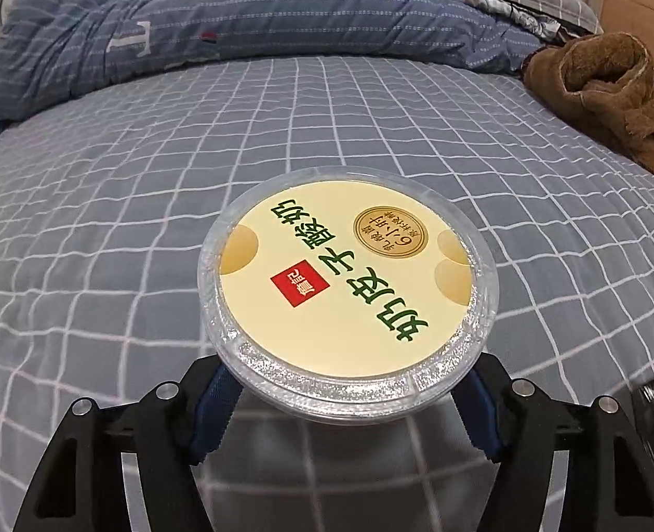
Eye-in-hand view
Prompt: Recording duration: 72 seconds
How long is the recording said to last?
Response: 72 seconds

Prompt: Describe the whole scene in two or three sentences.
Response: A black two-fingered gripper is at a round, clear-rimmed container with a pale yellow label, above a bed with a grey sheet patterned in white grid lines. The label has green Chinese characters, a red square and a gold circle. Behind it are blue-grey bedding at the far end and a fuzzy brown item on the right.

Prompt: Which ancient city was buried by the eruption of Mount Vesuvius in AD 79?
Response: Pompeii was buried by the eruption of Mount Vesuvius in AD 79.

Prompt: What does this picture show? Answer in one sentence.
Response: It shows a round lidded tub with Chinese writing on its label between the black fingers of a gripper, over a bed with a grid-patterned sheet.

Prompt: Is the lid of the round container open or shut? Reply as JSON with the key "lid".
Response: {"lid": "shut"}

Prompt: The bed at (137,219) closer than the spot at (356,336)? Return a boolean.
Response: False

